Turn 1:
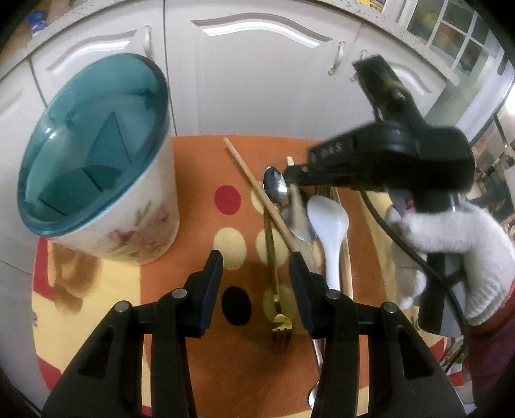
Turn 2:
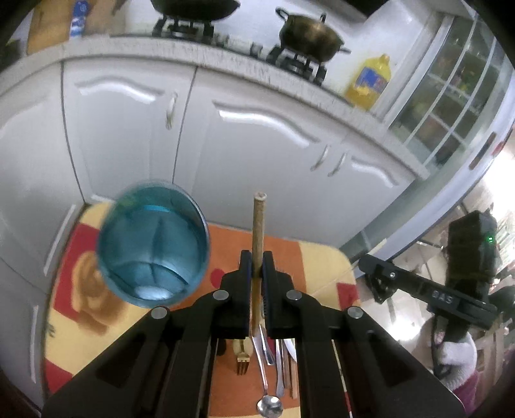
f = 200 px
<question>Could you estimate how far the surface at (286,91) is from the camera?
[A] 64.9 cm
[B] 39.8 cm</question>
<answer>B</answer>
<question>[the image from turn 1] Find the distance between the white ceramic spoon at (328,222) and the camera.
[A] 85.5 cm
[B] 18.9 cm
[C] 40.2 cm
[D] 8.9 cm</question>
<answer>B</answer>
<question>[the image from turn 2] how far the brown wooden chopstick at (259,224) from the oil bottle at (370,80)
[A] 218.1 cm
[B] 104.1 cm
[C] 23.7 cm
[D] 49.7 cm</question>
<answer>B</answer>
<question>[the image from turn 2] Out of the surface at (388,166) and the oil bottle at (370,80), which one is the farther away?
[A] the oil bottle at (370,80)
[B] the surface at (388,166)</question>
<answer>A</answer>
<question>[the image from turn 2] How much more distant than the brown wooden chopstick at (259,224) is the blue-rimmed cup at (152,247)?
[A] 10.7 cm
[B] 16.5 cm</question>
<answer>A</answer>
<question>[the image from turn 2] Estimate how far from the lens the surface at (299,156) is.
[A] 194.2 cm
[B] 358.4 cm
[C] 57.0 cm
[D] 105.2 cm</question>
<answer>C</answer>
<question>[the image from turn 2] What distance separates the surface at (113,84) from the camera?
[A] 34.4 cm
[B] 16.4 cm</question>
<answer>A</answer>
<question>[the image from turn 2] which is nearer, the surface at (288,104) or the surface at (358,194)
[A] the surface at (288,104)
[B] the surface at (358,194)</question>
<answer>A</answer>
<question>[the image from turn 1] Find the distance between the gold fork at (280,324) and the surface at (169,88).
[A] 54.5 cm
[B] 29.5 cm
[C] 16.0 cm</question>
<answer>A</answer>
